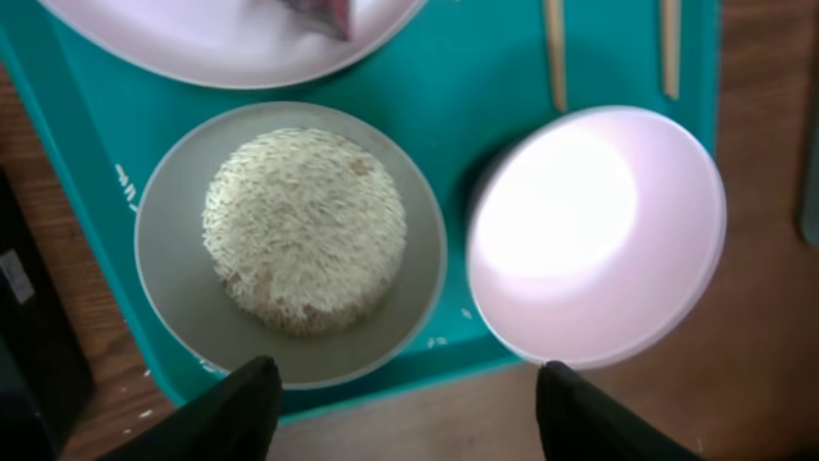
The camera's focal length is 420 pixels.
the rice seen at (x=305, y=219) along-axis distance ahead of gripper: 107 millimeters
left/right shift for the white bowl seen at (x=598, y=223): right: 99 millimeters
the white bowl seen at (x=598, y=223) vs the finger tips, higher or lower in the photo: higher
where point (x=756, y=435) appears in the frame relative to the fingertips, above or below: below
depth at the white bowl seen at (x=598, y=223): 217 millimeters
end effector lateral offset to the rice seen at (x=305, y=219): left: 49 millimeters
